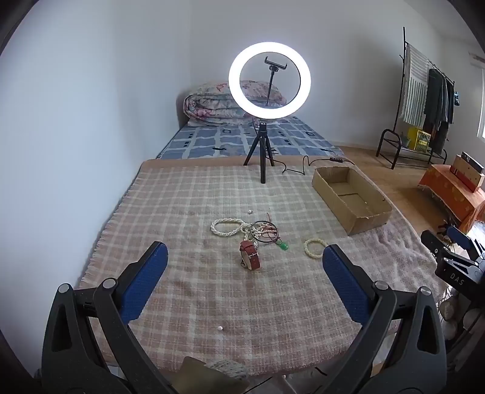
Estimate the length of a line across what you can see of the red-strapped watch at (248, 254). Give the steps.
Real size ~ 6.0 cm
Opposite edges: (245, 240), (253, 270)
Apparent size = sqrt((253 - 245)**2 + (270 - 240)**2) = 31 px
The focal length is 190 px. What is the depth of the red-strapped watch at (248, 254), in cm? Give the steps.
Depth = focal length * real size / apparent size = 190 * 6.0 / 31 = 36.8 cm
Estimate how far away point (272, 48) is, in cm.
42.9
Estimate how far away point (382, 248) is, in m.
0.37
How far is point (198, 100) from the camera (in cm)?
117.0
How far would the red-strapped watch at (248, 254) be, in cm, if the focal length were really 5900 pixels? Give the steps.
Depth = focal length * real size / apparent size = 5900 * 6.0 / 31 = 1141.9 cm
